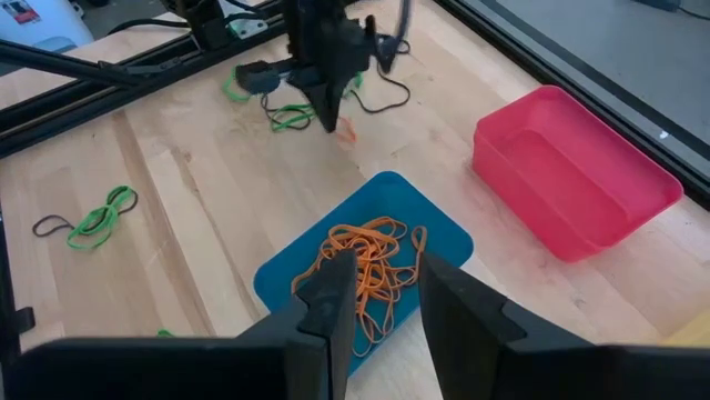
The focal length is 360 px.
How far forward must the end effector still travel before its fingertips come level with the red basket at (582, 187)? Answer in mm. about 316 mm
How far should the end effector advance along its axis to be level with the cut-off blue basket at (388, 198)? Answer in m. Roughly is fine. about 0.29 m
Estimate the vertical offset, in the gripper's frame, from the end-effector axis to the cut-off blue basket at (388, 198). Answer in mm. down: 84 mm
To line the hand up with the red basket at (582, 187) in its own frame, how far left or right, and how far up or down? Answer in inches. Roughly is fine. right: 10 in, down: 3 in
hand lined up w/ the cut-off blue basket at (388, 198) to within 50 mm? no
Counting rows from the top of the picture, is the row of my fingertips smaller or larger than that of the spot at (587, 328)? smaller
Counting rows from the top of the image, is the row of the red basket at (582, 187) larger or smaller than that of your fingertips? smaller
